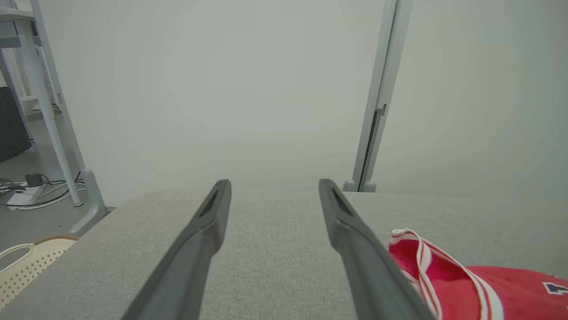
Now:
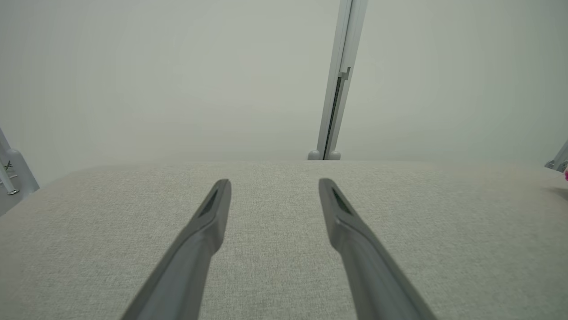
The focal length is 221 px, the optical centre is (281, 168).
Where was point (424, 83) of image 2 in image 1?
[461, 119]
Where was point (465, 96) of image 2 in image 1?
[506, 130]
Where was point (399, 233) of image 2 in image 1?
hidden
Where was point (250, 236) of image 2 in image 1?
[302, 259]
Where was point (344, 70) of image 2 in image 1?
[380, 107]
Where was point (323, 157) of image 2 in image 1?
[358, 187]
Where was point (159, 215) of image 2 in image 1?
[225, 235]
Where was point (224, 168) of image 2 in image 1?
[273, 197]
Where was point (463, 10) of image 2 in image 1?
[498, 51]
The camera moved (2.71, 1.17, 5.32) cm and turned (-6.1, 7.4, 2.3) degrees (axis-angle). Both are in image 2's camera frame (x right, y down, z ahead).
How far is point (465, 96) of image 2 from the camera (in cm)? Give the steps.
Match in image 1: (506, 130)
Lens distortion: too large to triangulate
Estimated depth ≈ 71.1 cm
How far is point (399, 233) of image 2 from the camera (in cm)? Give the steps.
Match in image 1: hidden, so can't triangulate
Estimated depth ≈ 25.3 cm
